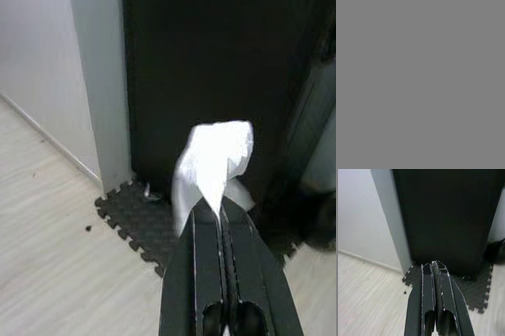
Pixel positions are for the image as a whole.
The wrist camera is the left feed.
Q: Find the distance between the point at (114, 243) and the camera. I need it in centimetres. Leave out the unit.
A: 97.0
Q: In this picture, how far from the camera is the point at (26, 121) in centimetres? Leave out the unit.
A: 141.8
Q: Looking at this photo, what's the depth of the point at (332, 294) in centimetres? Leave out the unit.
A: 87.6
Q: Looking at this photo, is the crumpled white tissue at (211, 163) or the point at (31, 249) farther from where the picture was taken?
A: point at (31, 249)
Q: Estimate how far from the lens the point at (73, 48) is. I need it in centimetres. Leave out the unit.
A: 80.1
Q: what is distance of the point at (189, 260) to the camera
I need it in centimetres. Leave out the unit.
A: 7.9
Q: From where this photo was taken, how far away is the point at (228, 144) in centimetres? Leave out the unit.
A: 11.7
